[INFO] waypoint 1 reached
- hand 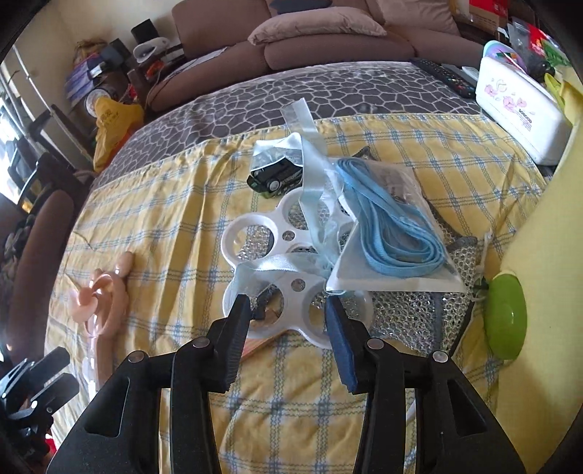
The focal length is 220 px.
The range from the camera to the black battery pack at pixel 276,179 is 18.1 cm.
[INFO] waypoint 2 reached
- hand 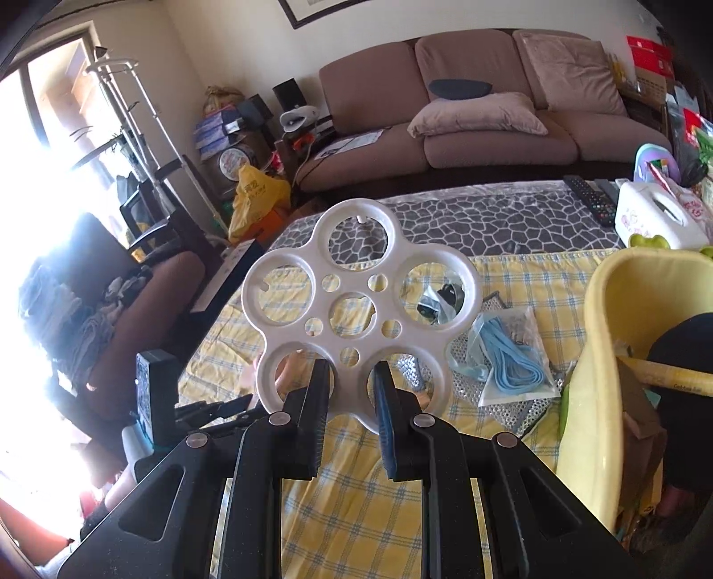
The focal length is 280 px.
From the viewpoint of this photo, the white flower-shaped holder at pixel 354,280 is 12.8 cm away.
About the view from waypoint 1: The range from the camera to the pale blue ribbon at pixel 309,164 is 14.0 cm.
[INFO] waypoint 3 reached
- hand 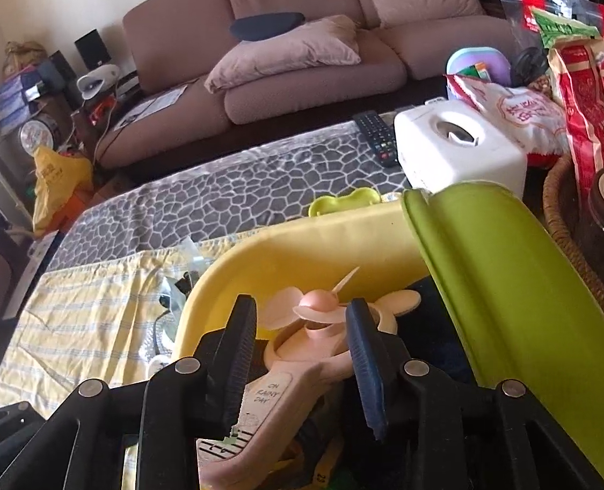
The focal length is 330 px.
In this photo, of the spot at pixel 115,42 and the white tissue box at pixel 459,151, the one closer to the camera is the white tissue box at pixel 459,151.
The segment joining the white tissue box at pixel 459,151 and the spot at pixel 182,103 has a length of 108.0 cm.
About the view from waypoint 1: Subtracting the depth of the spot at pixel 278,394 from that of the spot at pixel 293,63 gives 56.1 cm.
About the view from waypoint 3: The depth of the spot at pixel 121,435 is 6.4 cm.
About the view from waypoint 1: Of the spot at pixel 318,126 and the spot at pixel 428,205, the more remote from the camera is the spot at pixel 318,126.
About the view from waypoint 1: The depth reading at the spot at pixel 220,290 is 16.3 cm.
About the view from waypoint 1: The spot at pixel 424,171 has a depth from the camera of 17.3 cm.
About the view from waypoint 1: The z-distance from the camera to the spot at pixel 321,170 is 13.9 cm.
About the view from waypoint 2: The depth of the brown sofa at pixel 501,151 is 77.3 cm.
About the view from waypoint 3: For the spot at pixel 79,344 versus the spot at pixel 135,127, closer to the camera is the spot at pixel 79,344.
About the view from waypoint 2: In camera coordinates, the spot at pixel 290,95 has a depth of 140.7 cm.
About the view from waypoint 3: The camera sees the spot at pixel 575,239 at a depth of 26.2 cm.
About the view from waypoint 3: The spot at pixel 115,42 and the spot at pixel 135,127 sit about 90.6 cm from each other.
